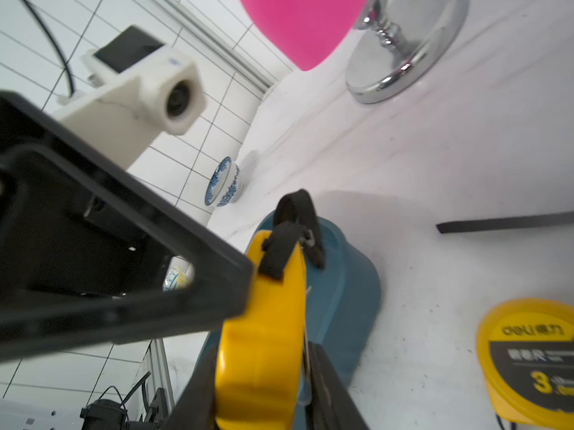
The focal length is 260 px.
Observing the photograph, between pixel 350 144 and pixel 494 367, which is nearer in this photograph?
pixel 494 367

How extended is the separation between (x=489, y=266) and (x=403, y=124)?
0.17 m

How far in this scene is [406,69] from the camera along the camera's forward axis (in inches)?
12.05

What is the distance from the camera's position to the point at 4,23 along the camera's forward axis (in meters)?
0.47

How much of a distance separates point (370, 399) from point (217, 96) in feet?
2.44

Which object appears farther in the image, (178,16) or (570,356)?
(178,16)

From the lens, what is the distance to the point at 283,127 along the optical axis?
22.25 inches

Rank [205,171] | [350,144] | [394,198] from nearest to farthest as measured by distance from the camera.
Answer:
[394,198] < [350,144] < [205,171]

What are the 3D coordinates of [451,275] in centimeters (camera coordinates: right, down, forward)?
(12.0, 4.2, 20.4)

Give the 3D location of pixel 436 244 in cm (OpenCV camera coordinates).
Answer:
(11.9, 2.2, 22.1)

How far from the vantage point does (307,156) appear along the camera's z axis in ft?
1.43

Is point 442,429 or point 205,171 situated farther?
point 205,171

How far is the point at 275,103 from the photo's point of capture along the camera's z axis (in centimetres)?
67.5

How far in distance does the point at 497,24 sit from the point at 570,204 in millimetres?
184

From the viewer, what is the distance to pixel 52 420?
28.7 centimetres

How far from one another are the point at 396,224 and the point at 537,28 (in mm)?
182

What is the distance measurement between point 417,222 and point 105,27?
0.76 m

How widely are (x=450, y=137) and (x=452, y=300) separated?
5.37 inches

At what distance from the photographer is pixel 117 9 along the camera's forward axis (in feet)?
1.89

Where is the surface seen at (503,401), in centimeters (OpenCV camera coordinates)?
(10.9, 8.8, 14.4)

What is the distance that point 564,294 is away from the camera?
0.16m

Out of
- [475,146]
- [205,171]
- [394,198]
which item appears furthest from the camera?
[205,171]

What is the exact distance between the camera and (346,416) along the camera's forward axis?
6.6 cm
